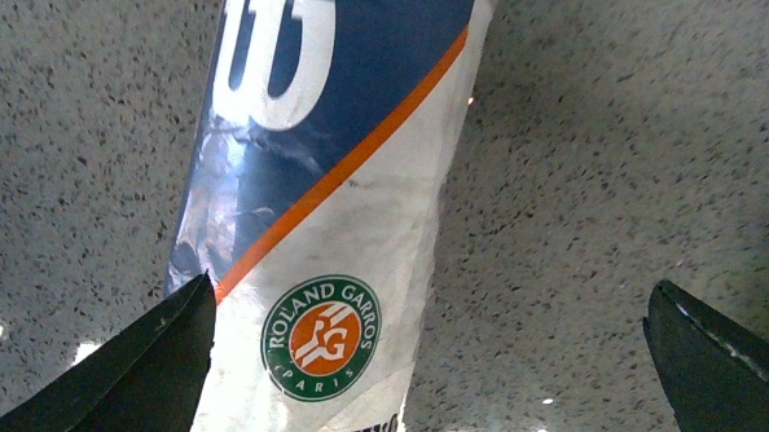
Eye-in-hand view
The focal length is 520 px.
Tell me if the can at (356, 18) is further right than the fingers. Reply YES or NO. NO
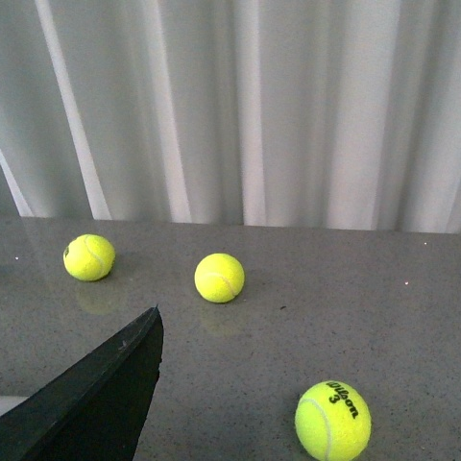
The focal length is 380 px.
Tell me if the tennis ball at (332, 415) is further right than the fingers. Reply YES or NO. YES
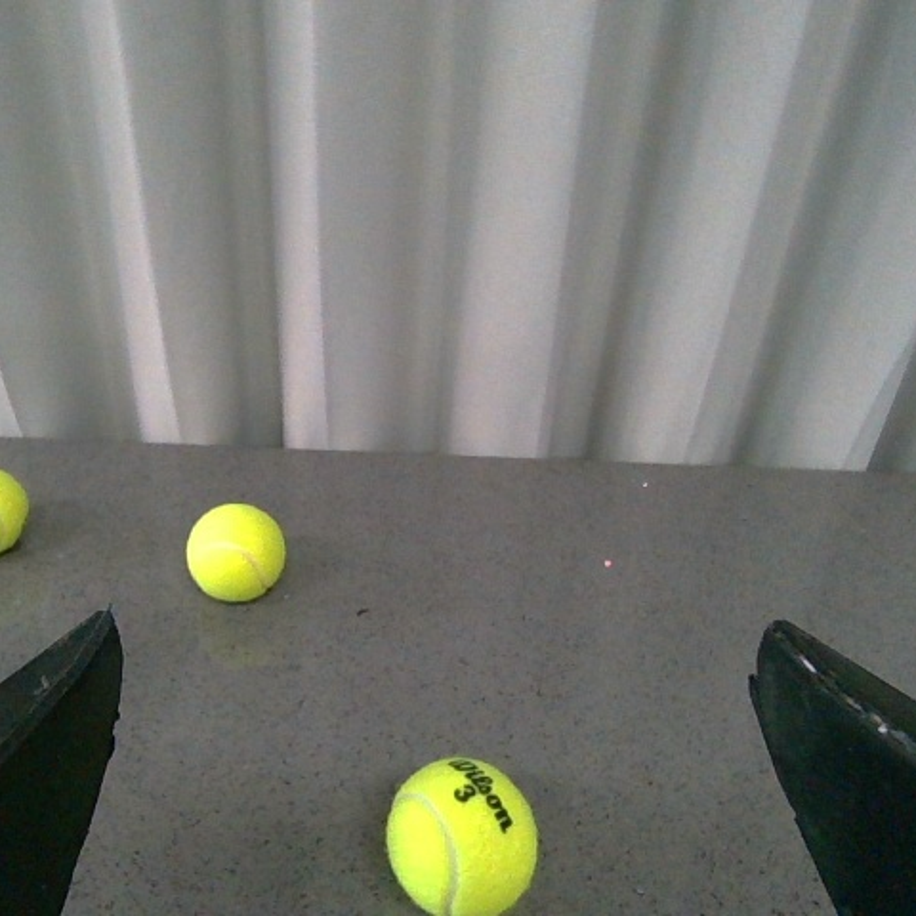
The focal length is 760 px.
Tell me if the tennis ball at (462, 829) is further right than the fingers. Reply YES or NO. YES
